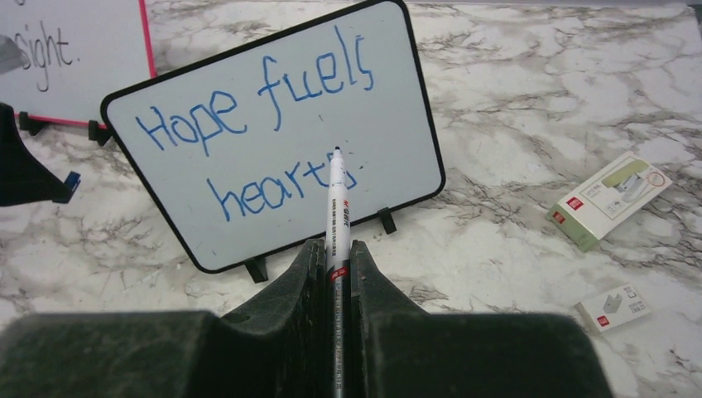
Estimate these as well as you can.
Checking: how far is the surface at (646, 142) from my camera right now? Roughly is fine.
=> 43 cm or so.
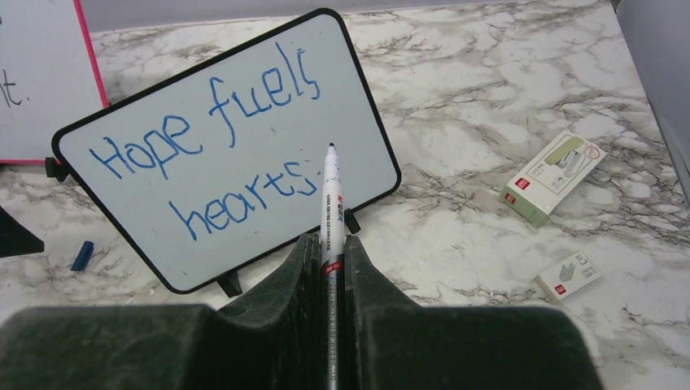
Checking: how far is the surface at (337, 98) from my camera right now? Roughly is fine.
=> 36 cm or so.
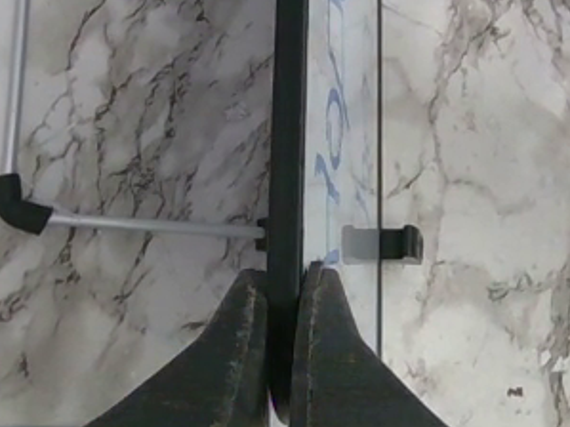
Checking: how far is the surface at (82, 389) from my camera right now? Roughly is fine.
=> 30 cm or so.
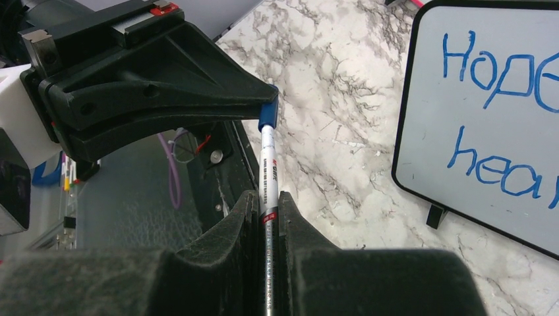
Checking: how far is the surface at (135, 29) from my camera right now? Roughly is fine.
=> 16 cm or so.
